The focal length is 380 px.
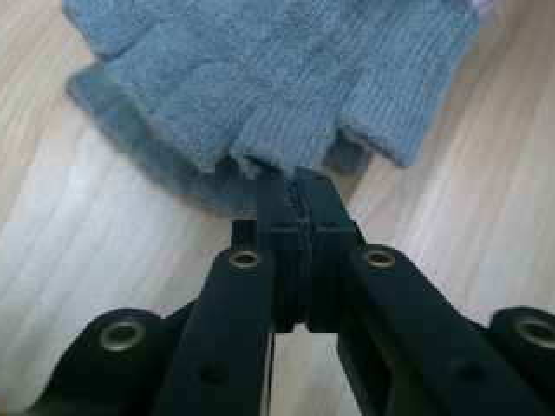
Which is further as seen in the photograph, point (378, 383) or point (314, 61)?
point (314, 61)

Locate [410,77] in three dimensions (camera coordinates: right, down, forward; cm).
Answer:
(3.8, -3.8, 11.1)

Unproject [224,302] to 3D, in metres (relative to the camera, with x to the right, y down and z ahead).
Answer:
(-0.009, 0.016, 0.063)

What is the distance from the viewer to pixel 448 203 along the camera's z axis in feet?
0.488

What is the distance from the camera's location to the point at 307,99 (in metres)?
0.115

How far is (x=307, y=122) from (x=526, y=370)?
0.262 ft

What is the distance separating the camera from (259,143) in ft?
0.341

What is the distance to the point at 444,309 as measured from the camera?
63mm

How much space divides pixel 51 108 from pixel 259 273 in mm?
130

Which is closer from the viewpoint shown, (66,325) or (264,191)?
(264,191)

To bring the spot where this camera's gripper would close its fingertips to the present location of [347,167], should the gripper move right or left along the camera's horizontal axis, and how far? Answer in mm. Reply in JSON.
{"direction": "right", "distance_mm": 26}

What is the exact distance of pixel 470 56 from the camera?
0.173 metres

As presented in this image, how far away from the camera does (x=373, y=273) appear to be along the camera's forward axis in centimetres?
7.2

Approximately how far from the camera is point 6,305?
124 millimetres

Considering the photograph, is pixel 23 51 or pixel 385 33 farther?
pixel 23 51

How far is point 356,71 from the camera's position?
11.6cm

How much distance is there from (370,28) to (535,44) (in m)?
0.099

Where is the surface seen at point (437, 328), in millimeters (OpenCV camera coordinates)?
(25, 19, 58)

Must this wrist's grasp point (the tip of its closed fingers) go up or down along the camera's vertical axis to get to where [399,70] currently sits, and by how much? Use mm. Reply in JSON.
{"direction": "up", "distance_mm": 36}

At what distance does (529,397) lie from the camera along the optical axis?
1.84 inches

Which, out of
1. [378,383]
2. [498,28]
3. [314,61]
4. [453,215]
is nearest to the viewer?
[378,383]

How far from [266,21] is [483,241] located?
4.52 inches

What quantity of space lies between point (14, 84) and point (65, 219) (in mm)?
66

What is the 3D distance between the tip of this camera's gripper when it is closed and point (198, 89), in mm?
40

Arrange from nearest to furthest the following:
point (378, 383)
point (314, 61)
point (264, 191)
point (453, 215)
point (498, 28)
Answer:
point (378, 383) < point (264, 191) < point (314, 61) < point (453, 215) < point (498, 28)

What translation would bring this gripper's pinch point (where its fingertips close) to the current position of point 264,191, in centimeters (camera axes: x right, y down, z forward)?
(-0.4, 0.0, -1.0)

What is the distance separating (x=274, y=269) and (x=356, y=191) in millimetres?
83
